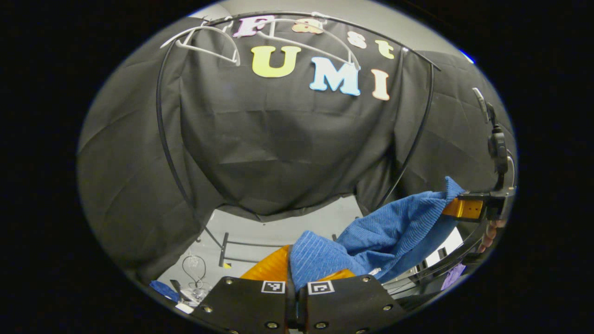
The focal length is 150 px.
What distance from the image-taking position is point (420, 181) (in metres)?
0.906

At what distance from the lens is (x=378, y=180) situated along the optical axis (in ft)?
4.121

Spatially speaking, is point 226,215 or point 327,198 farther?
point 327,198

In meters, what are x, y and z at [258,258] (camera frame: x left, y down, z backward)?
(0.251, 0.664, -0.780)

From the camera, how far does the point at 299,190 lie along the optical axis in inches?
43.63

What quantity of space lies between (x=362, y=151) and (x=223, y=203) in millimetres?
1273

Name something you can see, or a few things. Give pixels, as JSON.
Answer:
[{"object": "blue ribbed cloth garment", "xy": [390, 232]}]

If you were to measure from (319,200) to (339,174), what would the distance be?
300mm

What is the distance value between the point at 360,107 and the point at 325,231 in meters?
1.072

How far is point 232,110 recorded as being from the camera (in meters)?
0.800

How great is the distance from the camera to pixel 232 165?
3.135ft

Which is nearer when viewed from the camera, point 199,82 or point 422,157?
point 199,82

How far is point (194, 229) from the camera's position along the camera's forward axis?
2.680 ft

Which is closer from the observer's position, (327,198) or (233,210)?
(233,210)

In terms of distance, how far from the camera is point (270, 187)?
1056mm

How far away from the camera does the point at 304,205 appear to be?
3.905ft

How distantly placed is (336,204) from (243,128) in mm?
1055

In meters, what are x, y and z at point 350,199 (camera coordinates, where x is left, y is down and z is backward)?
(-0.535, 0.343, -1.372)
